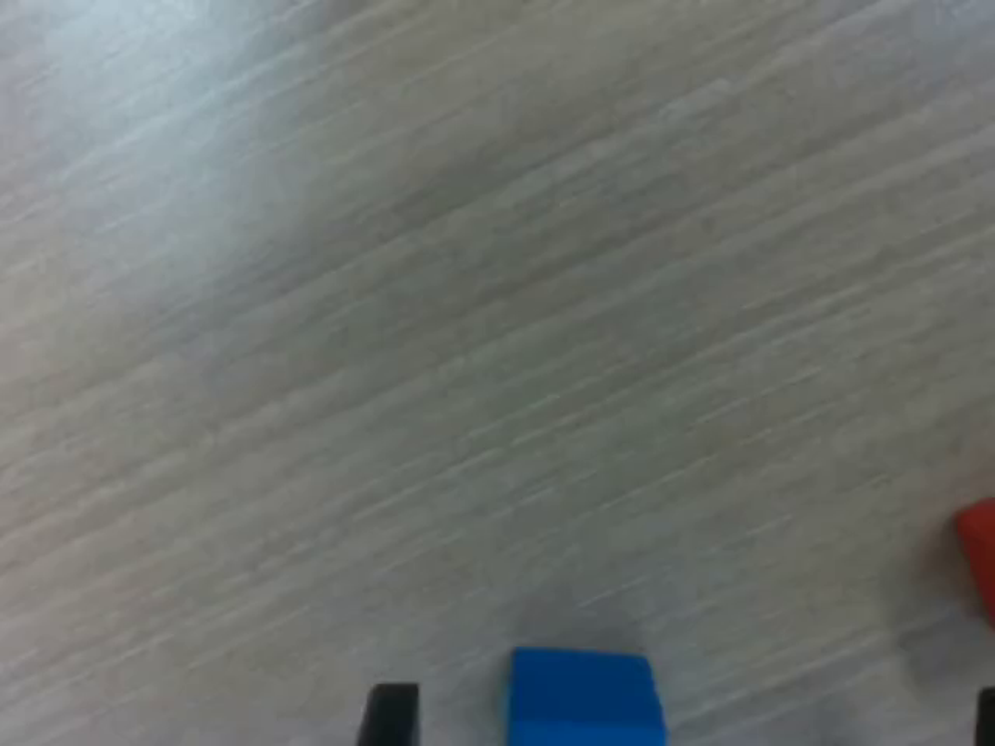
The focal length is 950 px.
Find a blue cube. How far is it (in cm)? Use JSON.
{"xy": [576, 698], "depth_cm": 16.3}
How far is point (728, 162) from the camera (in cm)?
16.4
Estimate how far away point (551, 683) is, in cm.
16.9
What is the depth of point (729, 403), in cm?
17.1
